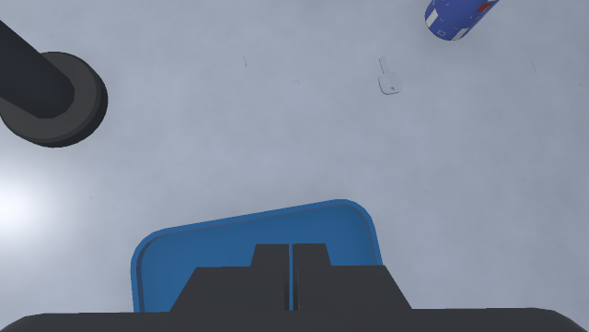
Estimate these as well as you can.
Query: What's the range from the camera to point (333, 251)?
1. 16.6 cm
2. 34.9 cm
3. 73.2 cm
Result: 2. 34.9 cm
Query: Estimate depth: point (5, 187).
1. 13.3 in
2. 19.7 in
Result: 1. 13.3 in
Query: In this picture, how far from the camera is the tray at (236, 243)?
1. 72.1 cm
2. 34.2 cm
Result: 2. 34.2 cm
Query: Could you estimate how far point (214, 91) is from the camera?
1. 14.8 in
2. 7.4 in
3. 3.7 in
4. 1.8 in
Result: 1. 14.8 in
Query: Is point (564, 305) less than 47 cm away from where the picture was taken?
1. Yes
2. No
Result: 1. Yes
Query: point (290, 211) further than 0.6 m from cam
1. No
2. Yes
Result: 1. No
